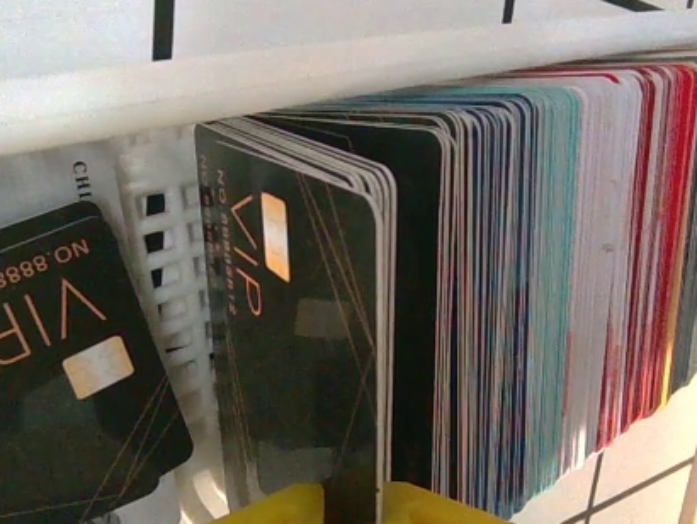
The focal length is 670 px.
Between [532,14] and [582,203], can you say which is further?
[532,14]

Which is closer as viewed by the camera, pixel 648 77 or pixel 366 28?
pixel 648 77

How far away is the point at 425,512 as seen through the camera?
80 mm

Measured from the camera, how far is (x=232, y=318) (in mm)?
119

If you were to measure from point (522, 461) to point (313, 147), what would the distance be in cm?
7.0

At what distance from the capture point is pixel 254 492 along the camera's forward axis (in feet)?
0.406

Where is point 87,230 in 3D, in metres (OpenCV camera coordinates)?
(-0.044, -0.005, 0.113)

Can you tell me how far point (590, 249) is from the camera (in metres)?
0.123

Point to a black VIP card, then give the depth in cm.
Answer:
[301, 332], 9.6 cm

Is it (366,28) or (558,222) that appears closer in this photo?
(558,222)

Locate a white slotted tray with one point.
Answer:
[301,77]

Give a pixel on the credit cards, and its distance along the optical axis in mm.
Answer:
(590, 264), 124 mm

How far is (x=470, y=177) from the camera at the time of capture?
96 mm

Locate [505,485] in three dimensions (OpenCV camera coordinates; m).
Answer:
(0.028, 0.039, 0.118)

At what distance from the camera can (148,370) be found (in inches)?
4.85

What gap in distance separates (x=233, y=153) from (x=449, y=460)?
0.193ft

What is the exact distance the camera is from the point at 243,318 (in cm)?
11.4

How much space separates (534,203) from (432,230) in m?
0.024

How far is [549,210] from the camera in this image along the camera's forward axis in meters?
0.112

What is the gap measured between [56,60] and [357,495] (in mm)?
89
